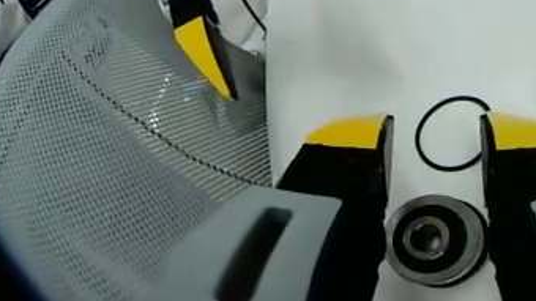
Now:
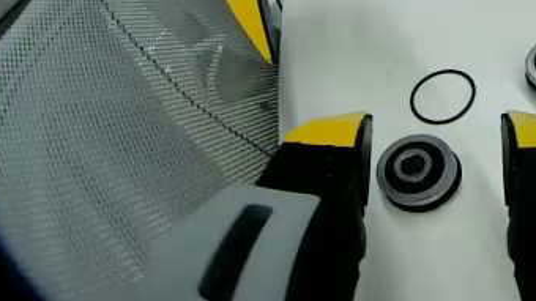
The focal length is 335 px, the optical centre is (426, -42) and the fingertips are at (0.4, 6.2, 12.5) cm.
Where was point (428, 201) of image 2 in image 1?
[450, 280]
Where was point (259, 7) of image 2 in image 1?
[210, 44]
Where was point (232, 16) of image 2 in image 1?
[187, 57]
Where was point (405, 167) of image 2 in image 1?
[417, 241]
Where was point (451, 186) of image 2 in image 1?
[476, 262]
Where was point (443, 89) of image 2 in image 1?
[454, 123]
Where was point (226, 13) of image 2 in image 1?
[182, 55]
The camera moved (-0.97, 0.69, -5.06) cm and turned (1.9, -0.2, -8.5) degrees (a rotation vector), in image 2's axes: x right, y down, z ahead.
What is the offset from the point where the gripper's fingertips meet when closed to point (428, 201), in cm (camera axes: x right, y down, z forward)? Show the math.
Same point in image 1: (450, 280)
Lens distortion: too large to triangulate
Depth: about 12.6 cm
Right of the camera: about 0.1 cm
Down from the camera: about 11.3 cm
From the fingertips = (right, down, depth) - fingertips = (0.1, 11.3, 12.6) - (0.4, 6.2, 12.5) = (-0.3, 5.1, 0.1) cm
Would closing now pinch that exact spot? no
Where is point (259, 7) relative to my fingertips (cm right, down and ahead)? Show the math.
Same point in image 1: (210, 44)
Lens distortion: too large to triangulate
Depth: about 16.7 cm
Right of the camera: about -9.2 cm
Down from the camera: about 2.7 cm
From the fingertips = (right, down, depth) - fingertips = (-9.2, 2.7, 16.7) - (0.4, 6.2, 12.5) = (-9.6, -3.5, 4.2) cm
Would closing now pinch that exact spot? no
